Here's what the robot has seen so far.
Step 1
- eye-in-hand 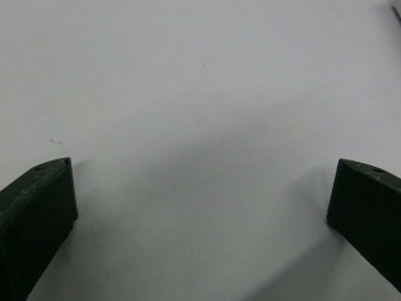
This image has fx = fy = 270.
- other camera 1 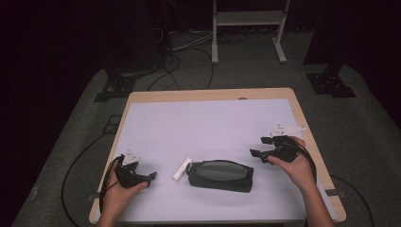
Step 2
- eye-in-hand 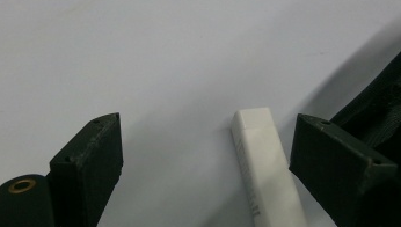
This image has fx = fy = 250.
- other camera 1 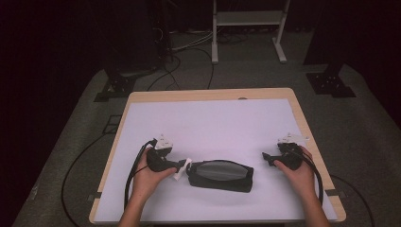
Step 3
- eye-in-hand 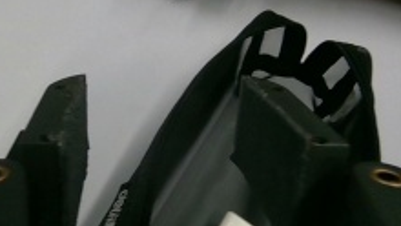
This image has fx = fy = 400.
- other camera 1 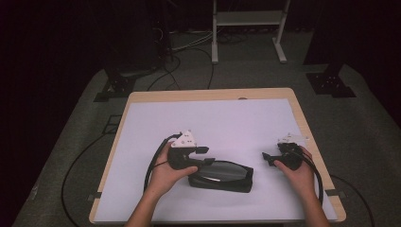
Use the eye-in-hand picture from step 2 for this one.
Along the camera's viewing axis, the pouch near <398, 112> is 10.7 centimetres out.
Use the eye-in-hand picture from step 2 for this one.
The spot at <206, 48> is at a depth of 18.6 centimetres.
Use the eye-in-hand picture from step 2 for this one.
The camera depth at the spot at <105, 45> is 18.2 centimetres.
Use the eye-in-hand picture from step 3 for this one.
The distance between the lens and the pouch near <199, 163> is 22.9 centimetres.
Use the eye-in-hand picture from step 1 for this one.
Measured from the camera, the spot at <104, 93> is 12.3 centimetres away.
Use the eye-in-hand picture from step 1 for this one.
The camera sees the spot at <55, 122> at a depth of 11.4 centimetres.
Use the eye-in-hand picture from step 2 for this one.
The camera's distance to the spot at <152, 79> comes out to 17.0 centimetres.
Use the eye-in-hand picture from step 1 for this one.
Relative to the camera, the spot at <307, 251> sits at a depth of 9.7 centimetres.
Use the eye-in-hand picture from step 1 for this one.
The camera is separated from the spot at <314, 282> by 9.3 centimetres.
